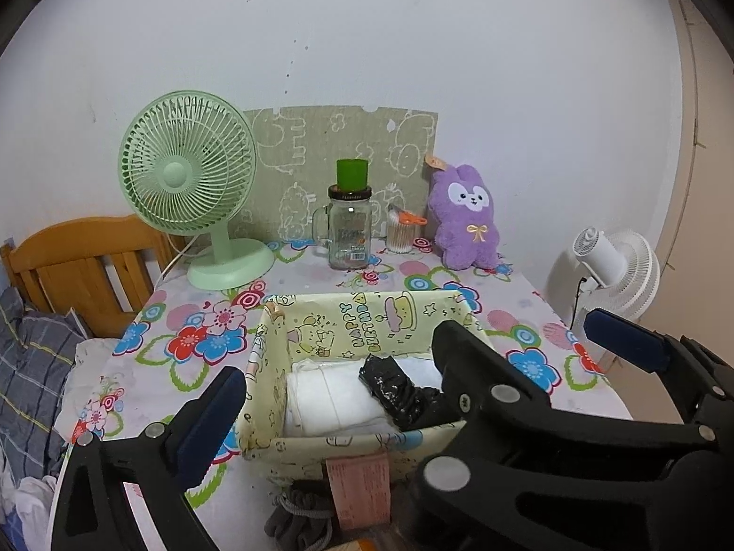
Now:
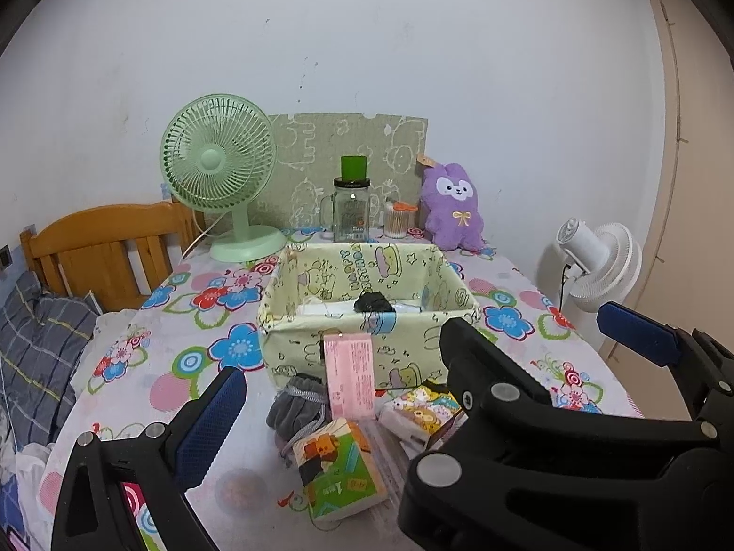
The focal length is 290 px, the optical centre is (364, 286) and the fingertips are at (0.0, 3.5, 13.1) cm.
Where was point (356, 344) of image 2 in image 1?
[369, 466]
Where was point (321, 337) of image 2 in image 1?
[323, 461]
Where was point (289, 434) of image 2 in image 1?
[293, 550]
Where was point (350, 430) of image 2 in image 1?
out of view
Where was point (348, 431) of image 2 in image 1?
out of view
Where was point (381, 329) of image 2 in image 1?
[401, 447]
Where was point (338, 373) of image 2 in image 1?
[346, 495]
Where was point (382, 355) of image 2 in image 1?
[399, 464]
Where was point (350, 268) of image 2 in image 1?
[352, 324]
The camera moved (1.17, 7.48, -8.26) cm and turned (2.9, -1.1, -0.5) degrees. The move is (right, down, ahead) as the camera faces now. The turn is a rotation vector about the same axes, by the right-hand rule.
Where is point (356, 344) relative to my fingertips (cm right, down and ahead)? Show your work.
Same point in image 1: (369, 466)
Lens distortion: too large to triangulate
Depth: about 23.6 cm
Right of the camera = (x - centre x) * depth / focal length = (356 - 364) * 23.6 / 290 = -0.7 cm
Down from the camera = (y - centre y) * depth / focal length = (344 - 286) * 23.6 / 290 = 4.7 cm
Offset = (right, down, depth) - fingertips = (-0.7, 4.7, 23.6) - (0.0, 3.5, 13.1) = (-0.7, 1.2, 10.5) cm
Would closing now pinch that exact spot? no
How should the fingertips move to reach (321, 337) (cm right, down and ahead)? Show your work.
Same point in image 1: (323, 461)
Lens distortion: too large to triangulate
Depth: about 23.5 cm
Right of the camera = (x - centre x) * depth / focal length = (321 - 364) * 23.5 / 290 = -3.5 cm
Down from the camera = (y - centre y) * depth / focal length = (337 - 286) * 23.5 / 290 = 4.1 cm
Offset = (right, down, depth) - fingertips = (-3.5, 4.1, 23.5) - (0.0, 3.5, 13.1) = (-3.5, 0.6, 10.4) cm
Would closing now pinch that exact spot? no
